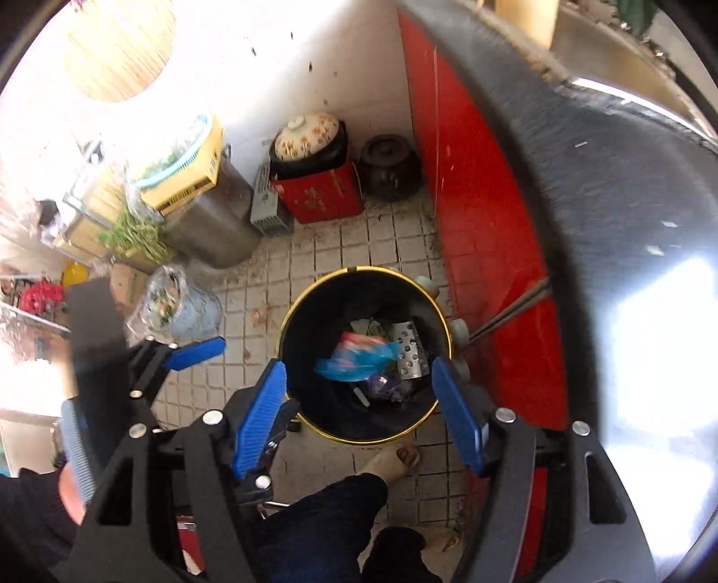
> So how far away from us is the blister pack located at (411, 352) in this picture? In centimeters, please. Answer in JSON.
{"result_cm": 55.1}
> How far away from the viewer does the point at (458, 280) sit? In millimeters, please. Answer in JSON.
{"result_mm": 579}
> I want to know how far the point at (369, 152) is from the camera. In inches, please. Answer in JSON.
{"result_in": 32.9}
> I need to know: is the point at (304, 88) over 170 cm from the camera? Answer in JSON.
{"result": false}
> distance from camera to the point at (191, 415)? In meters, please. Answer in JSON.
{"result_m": 0.919}
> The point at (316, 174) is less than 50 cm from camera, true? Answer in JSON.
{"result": false}
